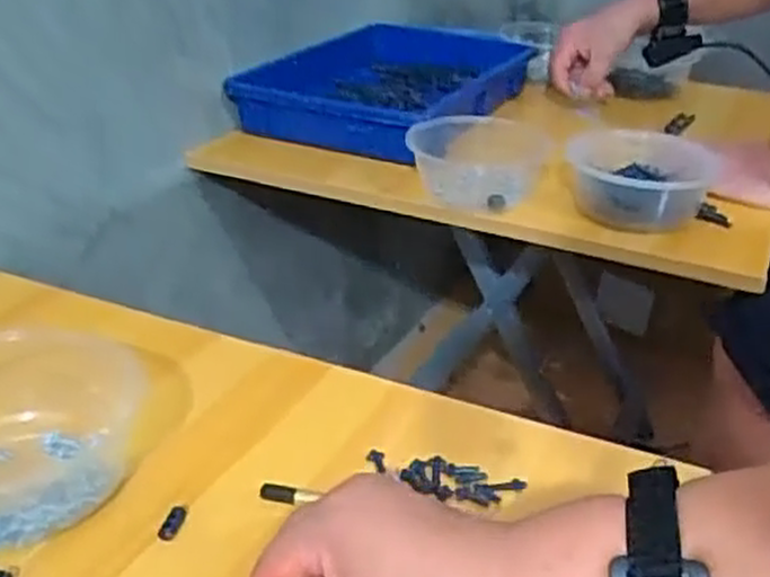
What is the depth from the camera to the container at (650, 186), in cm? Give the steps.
Opposite edges: (565, 161), (718, 171)
Actual size across the line of sight ≈ 14.4 cm
Size in the image = √((718 - 565)² + (171 - 161)²) = 153 px
Focal length ≈ 880 px
Depth = focal length × actual size / size in the image = 880 × 14.4 / 153 = 82.8 cm
